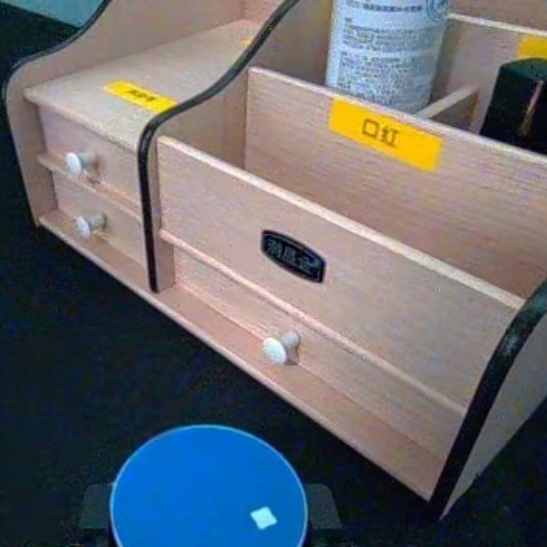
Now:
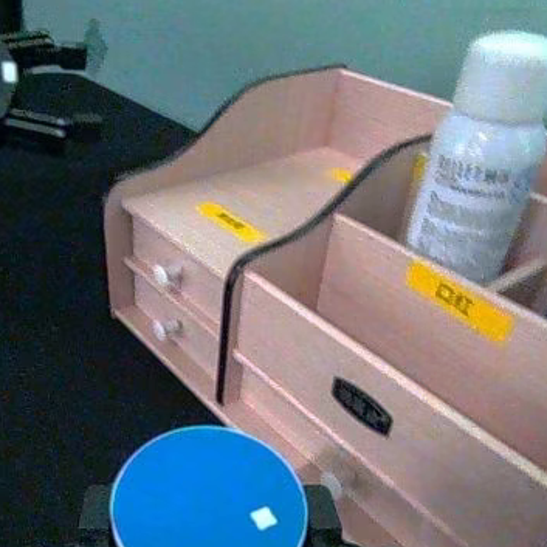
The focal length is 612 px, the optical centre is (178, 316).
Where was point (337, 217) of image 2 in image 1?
[251, 71]
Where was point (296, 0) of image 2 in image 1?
out of view
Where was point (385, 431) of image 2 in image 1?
[318, 277]
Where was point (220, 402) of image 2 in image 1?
[155, 290]
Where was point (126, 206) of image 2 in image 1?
[28, 96]
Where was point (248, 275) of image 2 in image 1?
[160, 139]
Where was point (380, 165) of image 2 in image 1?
[293, 6]
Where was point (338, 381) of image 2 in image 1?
[267, 235]
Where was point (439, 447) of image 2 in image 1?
[374, 279]
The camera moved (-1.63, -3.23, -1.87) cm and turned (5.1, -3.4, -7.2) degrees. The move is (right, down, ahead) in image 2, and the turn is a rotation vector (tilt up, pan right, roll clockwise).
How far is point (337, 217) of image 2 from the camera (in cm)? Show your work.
In image 1: (251, 71)
Lens distortion: small
Corrected for the turn = (251, 71) rotated by (-5.1, 3.4, 7.2) degrees = (312, 143)
Parallax in y = 143 - 217 = -74 px
Pixels from centre = 143 - 316 = -173 px
Depth = (focal length · move down - pixels from centre · move ahead) / parallax = (612 · (-3.23) - (-173) · (-1.87)) / (-74) = (-1976.76 - 323.51) / (-74) = -2300.27 / (-74) = 31.1 cm
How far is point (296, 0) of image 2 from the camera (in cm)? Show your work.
In image 1: out of view, so can't triangulate
Estimated depth ≈ 53.0 cm
